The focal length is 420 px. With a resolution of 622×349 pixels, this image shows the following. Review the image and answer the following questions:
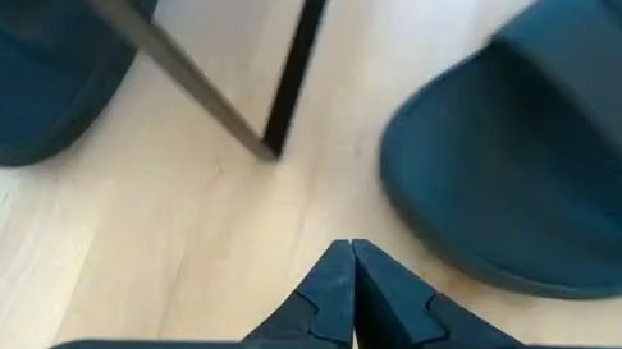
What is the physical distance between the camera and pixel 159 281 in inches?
6.94

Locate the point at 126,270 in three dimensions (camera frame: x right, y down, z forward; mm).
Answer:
(-82, 42, 179)

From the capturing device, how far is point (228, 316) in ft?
0.56

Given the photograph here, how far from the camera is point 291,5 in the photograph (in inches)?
7.92

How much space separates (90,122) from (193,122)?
0.174 ft

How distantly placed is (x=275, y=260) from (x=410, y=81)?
0.10 m

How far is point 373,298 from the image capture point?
0.240 ft

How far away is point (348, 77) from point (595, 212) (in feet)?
0.35

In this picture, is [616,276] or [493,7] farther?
[493,7]

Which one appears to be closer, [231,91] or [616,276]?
[616,276]

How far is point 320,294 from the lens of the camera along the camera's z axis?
0.237 ft

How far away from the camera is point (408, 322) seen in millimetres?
63

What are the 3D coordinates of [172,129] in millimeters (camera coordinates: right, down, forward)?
(-65, -21, 193)

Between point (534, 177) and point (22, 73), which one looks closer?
point (534, 177)

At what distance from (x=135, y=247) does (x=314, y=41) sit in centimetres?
12.5

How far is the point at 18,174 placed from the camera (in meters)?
0.20

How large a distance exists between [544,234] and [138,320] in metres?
0.16

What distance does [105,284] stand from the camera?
0.18 meters

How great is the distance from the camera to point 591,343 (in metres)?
0.15

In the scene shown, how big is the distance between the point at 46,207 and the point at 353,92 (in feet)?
0.50

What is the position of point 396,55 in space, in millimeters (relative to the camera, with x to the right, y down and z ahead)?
(38, -53, 188)
